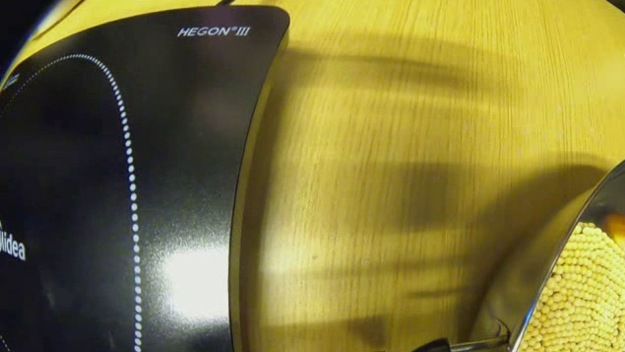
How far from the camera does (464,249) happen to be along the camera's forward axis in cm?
15.6

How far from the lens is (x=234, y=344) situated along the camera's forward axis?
10.3cm

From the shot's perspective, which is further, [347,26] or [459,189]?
[347,26]

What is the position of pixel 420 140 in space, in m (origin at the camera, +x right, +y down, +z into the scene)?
(0.061, -0.024, 0.173)

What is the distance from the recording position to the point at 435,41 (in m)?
0.197

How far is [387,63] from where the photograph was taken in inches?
7.42

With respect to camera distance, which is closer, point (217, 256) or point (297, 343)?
point (217, 256)

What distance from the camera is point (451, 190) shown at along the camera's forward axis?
0.165m

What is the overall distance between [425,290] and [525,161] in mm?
116

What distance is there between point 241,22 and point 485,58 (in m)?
0.170

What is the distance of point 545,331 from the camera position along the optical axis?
0.135 meters

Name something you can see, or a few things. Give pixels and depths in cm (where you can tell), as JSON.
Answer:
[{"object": "wooden table", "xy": [394, 113], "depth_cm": 17.8}, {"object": "induction cooktop", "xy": [98, 212]}]

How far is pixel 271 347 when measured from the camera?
0.147 meters

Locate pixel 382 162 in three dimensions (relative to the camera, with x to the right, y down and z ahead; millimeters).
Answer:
(38, -9, 169)

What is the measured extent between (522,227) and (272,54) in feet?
0.584

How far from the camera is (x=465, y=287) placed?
0.493 feet

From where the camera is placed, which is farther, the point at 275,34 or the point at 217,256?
the point at 275,34

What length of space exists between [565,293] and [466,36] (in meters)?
0.226
